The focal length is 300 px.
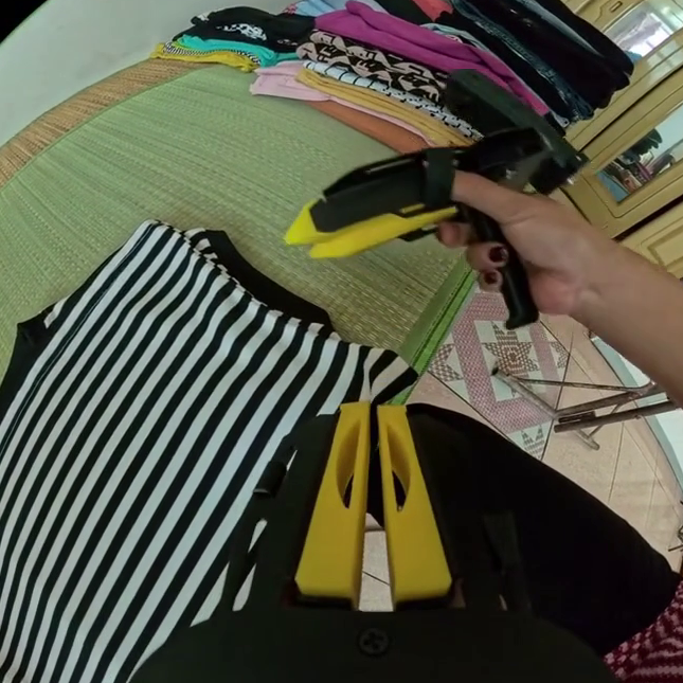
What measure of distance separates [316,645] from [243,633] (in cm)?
1.5

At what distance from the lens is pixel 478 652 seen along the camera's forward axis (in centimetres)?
2.9

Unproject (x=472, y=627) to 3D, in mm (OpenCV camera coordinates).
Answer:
(24, 52, 34)

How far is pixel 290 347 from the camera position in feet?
0.63

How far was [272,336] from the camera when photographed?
0.19 meters

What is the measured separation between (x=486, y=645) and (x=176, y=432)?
0.18 m

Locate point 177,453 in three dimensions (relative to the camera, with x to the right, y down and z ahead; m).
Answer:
(-0.100, 0.061, 0.155)

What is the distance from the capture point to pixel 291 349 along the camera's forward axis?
7.51 inches

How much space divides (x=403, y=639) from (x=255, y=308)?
0.627ft

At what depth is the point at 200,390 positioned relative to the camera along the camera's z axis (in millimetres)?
171

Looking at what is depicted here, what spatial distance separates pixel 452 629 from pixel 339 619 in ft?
0.07

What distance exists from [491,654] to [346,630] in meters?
0.03

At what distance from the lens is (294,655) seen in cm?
3.2

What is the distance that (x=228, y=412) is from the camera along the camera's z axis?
171 mm

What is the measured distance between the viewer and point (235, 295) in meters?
0.20

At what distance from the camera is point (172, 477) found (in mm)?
151

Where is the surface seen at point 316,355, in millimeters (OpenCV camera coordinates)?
(-16, 8, 192)
